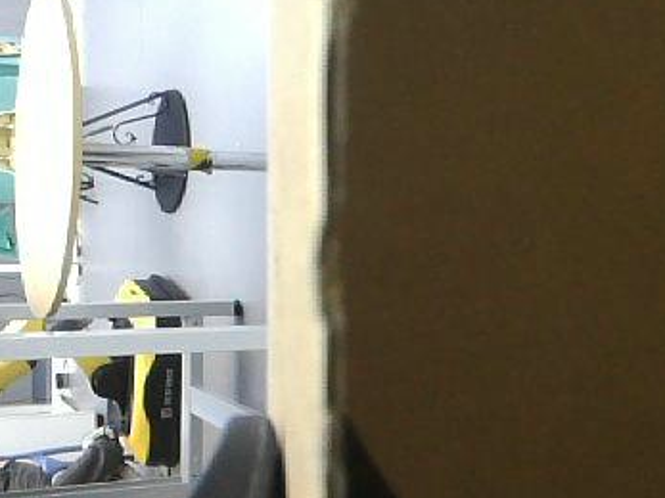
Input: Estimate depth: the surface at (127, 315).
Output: 3.02 metres
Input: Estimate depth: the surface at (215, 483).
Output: 0.10 metres
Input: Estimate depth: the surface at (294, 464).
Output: 0.10 metres
